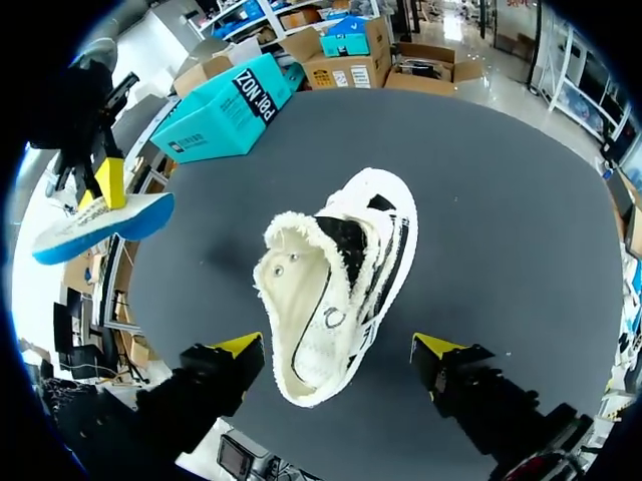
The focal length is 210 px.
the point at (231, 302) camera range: 278 millimetres.
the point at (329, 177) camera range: 296 millimetres.
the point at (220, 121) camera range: 284 millimetres.
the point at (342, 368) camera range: 159 millimetres.
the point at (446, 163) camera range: 252 millimetres.
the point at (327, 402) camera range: 204 millimetres.
